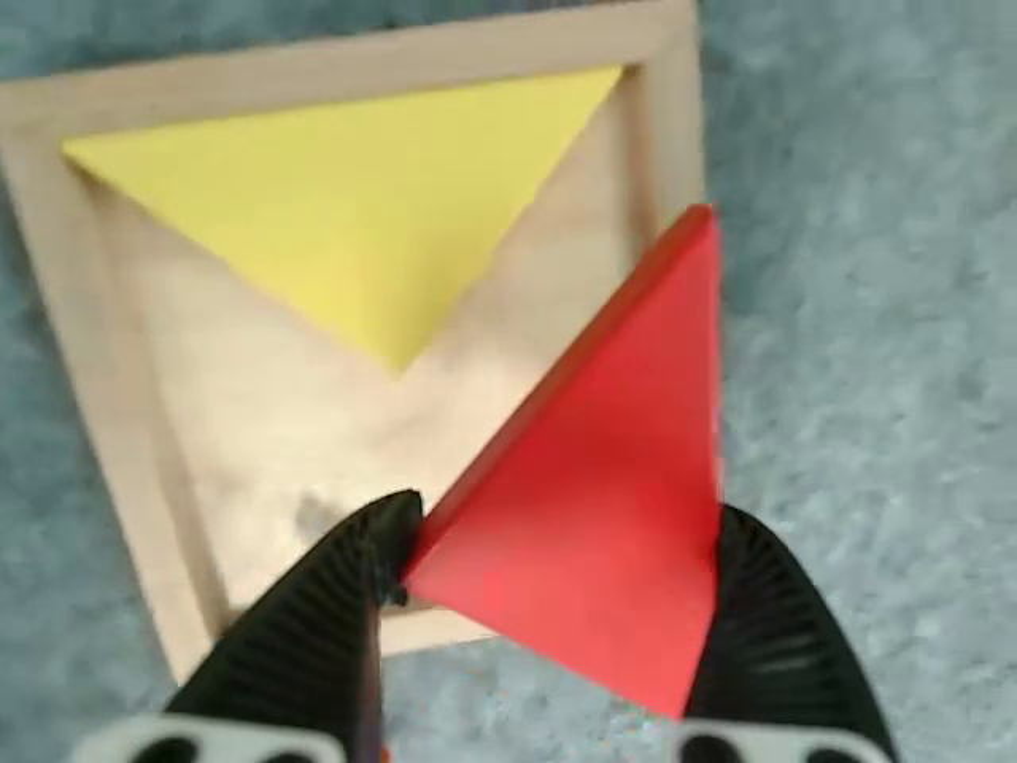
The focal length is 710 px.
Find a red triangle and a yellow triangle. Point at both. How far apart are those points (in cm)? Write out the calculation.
Red triangle: pixel (596, 507), depth ~ 10.3 cm
Yellow triangle: pixel (359, 201), depth ~ 12.6 cm
Difference across the image ~ 6.4 cm
Depth difference = 12.6 - 10.3 = 2.3 cm
Total distance = sqrt(difference across the image**2 + depth difference**2) = sqrt(6.4**2 + 2.3**2) = 6.8 cm
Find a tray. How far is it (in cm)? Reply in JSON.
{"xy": [97, 399], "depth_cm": 13.3}
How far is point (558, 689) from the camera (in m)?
0.174
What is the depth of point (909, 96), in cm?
14.3
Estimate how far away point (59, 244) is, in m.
0.124
